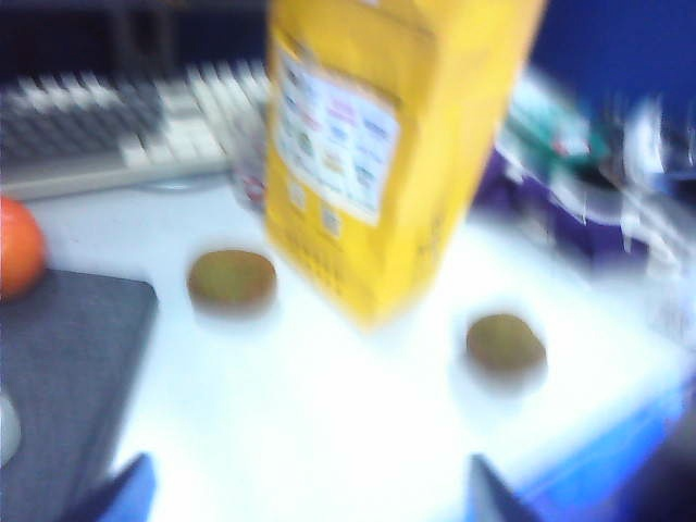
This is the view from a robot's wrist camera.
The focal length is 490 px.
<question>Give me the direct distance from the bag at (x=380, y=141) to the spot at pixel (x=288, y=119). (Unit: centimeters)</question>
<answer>Roughly 9.0 centimeters in a straight line.</answer>
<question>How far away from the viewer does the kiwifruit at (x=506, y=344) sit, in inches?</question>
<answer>Somewhere near 15.2 inches.</answer>
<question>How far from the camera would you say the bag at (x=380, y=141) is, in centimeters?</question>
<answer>It's 31.9 centimeters away.</answer>
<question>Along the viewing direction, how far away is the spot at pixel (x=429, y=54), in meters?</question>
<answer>About 0.265 meters from the camera.</answer>
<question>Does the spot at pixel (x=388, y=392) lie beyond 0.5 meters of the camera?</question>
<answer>No.</answer>
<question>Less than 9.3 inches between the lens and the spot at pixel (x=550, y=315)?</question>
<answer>No.</answer>
